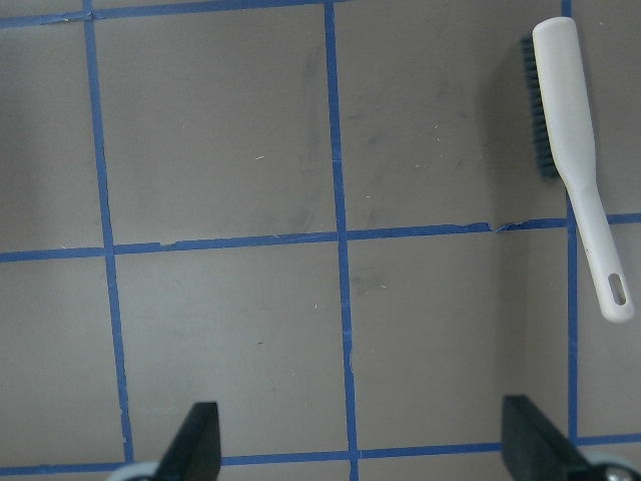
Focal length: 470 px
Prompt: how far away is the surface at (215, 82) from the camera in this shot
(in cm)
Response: About 47 centimeters

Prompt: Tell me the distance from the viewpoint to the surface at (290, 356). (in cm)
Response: About 49 centimeters

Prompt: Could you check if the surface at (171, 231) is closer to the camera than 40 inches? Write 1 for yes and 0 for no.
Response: 1

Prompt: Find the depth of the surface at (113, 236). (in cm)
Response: About 48 centimeters

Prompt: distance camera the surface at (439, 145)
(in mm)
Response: About 472 millimeters

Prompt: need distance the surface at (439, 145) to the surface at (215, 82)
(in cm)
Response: About 23 centimeters

